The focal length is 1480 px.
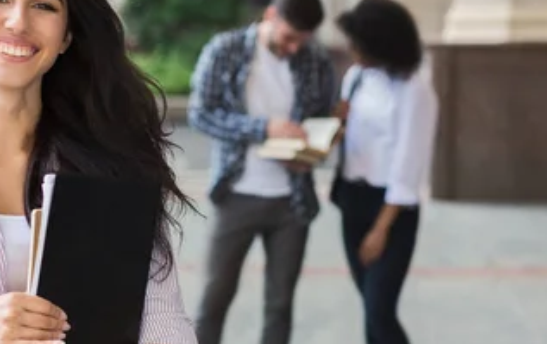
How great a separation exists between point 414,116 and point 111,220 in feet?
13.0

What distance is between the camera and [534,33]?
15033 mm

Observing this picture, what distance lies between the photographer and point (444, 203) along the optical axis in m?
15.1

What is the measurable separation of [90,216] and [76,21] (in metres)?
0.45

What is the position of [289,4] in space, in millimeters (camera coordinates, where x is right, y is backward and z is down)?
(65, -6177, -698)

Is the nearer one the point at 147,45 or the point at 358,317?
the point at 358,317

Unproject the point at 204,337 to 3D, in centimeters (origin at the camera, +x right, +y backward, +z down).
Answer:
(-30, -649, 73)

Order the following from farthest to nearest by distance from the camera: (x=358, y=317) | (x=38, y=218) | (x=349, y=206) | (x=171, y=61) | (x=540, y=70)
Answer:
1. (x=171, y=61)
2. (x=540, y=70)
3. (x=358, y=317)
4. (x=349, y=206)
5. (x=38, y=218)

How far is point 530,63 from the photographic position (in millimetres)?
14886

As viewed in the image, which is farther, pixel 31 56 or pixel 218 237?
pixel 218 237

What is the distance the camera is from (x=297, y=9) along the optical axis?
620 cm

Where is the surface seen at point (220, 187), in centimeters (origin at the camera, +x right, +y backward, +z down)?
(-23, -637, 7)

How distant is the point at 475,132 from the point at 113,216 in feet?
42.3

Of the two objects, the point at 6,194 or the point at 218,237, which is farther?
the point at 218,237

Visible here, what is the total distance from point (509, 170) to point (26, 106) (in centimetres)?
1273

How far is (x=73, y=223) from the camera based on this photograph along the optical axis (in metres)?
2.27

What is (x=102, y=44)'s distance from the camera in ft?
8.57

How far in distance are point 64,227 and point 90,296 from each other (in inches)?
5.4

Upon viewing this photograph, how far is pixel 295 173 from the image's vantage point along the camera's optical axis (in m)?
6.39

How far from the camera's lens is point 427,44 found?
1557 centimetres

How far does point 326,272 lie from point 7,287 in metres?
8.58

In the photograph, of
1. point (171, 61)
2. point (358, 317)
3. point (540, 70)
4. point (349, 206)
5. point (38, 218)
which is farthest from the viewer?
point (171, 61)

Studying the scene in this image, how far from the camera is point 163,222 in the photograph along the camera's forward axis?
8.53 ft
